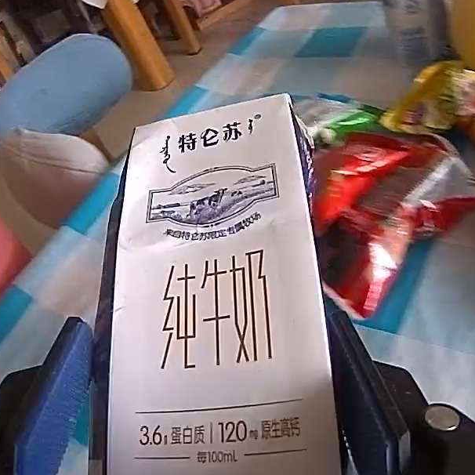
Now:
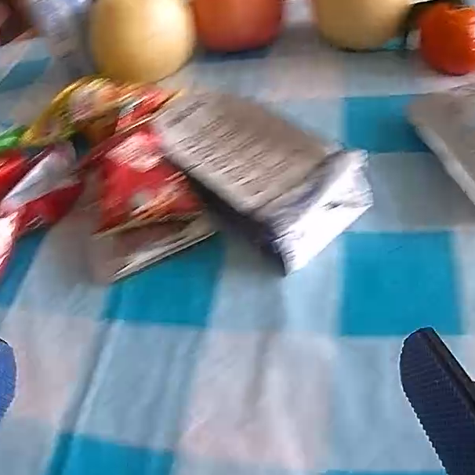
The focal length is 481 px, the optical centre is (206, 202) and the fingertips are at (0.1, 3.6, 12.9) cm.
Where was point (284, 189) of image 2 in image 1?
out of view
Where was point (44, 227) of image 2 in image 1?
[431, 239]
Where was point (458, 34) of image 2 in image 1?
out of view
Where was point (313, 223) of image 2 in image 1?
out of view
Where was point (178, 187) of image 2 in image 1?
out of view
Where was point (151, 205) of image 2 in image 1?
out of view
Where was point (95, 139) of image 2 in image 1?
out of view
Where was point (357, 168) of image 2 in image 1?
out of view
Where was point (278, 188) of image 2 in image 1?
out of view
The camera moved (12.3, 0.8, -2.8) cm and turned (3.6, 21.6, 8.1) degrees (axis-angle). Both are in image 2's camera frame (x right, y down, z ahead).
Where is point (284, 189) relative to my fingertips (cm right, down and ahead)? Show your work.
In image 1: out of view, so can't triangulate
Depth ≈ 21.7 cm
Right of the camera = (x - centre x) * depth / focal length = (284 - 206) * 21.7 / 481 = 3.5 cm
Down from the camera = (y - centre y) * depth / focal length = (189 - 202) * 21.7 / 481 = -0.6 cm
Offset = (right, down, depth) - fingertips = (3.5, -0.6, 21.7) - (0.1, 3.6, 12.9) = (3.4, -4.2, 8.8) cm
Would closing now pinch that exact spot? no
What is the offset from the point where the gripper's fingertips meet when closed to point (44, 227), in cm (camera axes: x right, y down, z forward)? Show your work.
In image 1: (431, 239)
Lens distortion: too large to triangulate
Depth ≈ 27.9 cm
Right of the camera ≈ -9.8 cm
Down from the camera ≈ 1.5 cm
Offset = (right, down, depth) - fingertips = (-9.8, 1.5, 27.9) - (0.1, 3.6, 12.9) = (-9.9, -2.1, 15.0) cm
Would closing now pinch that exact spot? no
